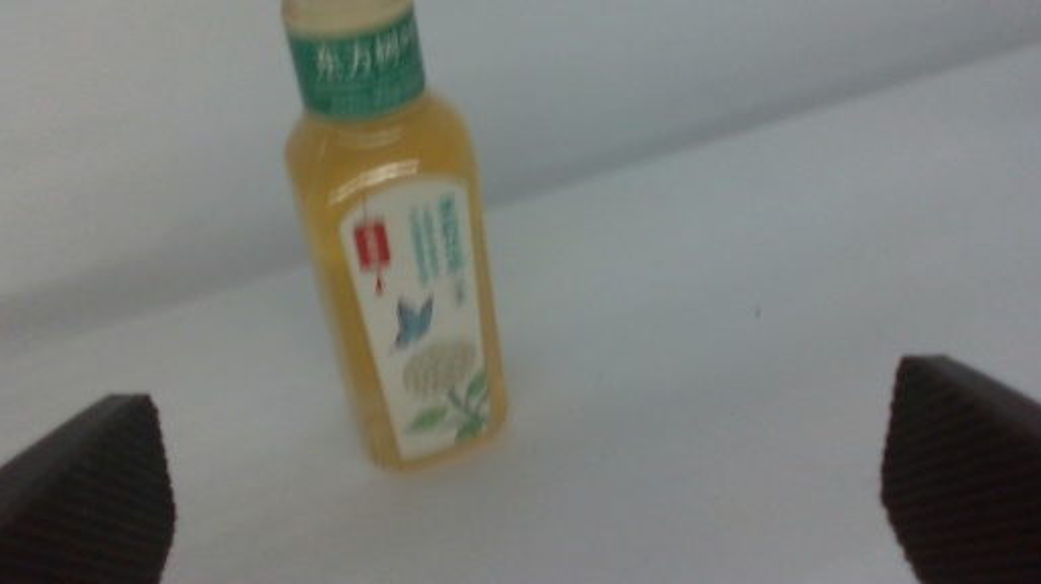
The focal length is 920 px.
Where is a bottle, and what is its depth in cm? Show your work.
Location: (376, 151)
Edges: (295, 198), (472, 155)
Apparent span = √((472 − 295)² + (198 − 155)²) = 182 px
Actual span ≈ 5.9 cm
Depth = focal length × actual span / apparent span = 920 × 5.9 / 182 = 29.8 cm
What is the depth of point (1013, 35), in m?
0.626
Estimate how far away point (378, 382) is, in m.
0.331
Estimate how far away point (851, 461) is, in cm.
35.7
